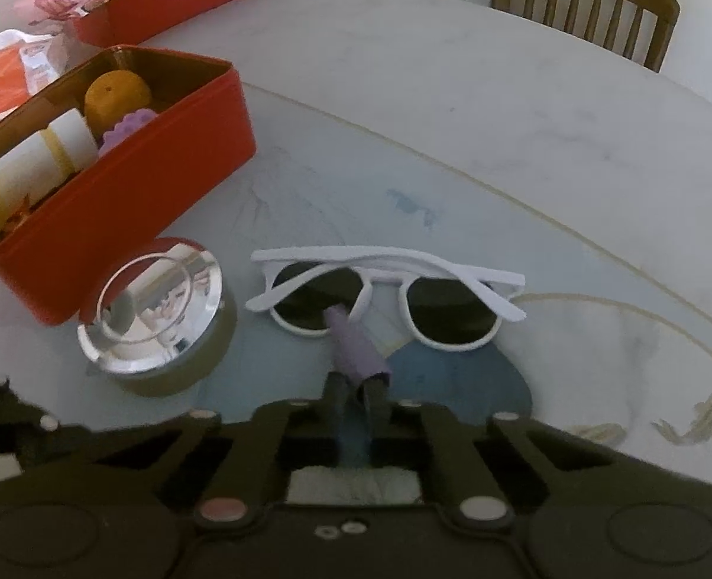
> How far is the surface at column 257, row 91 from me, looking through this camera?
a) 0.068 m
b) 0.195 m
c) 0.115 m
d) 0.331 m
d
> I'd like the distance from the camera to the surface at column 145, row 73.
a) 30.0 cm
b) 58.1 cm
a
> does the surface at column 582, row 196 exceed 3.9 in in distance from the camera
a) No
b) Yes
b
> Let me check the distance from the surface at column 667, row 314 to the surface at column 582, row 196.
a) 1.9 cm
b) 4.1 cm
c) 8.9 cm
c
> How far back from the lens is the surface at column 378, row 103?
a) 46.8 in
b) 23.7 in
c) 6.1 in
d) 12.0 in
d
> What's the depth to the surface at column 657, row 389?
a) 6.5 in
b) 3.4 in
a
